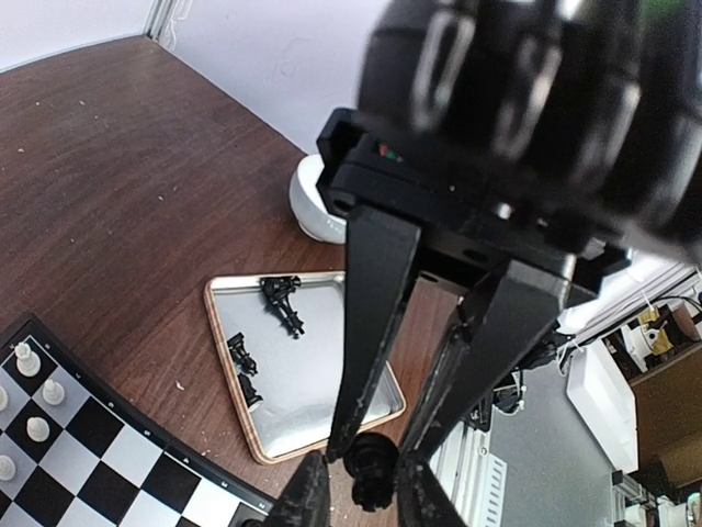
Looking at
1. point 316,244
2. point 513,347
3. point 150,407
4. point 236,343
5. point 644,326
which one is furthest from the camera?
point 644,326

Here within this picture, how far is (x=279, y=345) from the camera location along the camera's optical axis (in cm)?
33.3

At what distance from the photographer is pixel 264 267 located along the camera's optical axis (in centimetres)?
37.5

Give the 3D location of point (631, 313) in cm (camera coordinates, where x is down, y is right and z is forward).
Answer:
(7.2, 49.8, 55.5)

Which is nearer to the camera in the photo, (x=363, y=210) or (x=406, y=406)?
(x=363, y=210)

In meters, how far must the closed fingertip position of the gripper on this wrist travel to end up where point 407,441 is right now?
0.016

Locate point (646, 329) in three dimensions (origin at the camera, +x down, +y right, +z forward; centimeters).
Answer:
(19.8, 101.2, 103.3)

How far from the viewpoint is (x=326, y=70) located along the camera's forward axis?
512 millimetres

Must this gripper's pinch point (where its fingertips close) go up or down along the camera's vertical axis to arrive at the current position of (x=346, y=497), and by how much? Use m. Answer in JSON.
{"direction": "down", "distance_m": 0.141}

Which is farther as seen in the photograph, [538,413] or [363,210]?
[538,413]

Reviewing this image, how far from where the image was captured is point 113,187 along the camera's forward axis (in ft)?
1.014

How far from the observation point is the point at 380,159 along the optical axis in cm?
9.7

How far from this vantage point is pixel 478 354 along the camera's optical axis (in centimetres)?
9.1

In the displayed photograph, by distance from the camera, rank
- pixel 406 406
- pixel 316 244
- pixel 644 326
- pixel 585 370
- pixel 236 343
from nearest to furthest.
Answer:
pixel 236 343
pixel 406 406
pixel 316 244
pixel 585 370
pixel 644 326

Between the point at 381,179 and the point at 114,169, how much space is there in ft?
1.169

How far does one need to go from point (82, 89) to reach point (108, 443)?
424 millimetres

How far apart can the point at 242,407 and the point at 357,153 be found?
0.235 metres

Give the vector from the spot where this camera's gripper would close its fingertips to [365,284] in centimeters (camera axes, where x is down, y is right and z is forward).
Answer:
(-5.0, 0.0, 0.3)

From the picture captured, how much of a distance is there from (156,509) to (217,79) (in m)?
0.640

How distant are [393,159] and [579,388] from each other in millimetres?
670

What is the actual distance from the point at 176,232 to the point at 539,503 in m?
0.561

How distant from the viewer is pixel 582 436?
0.566 metres

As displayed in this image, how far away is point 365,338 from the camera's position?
98 millimetres

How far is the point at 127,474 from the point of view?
184mm

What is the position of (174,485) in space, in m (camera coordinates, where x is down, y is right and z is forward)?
(0.142, -0.125, 0.199)

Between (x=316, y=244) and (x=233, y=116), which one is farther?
(x=233, y=116)

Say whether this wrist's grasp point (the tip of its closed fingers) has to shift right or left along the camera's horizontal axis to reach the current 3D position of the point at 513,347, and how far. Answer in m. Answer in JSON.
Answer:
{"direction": "right", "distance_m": 0.039}
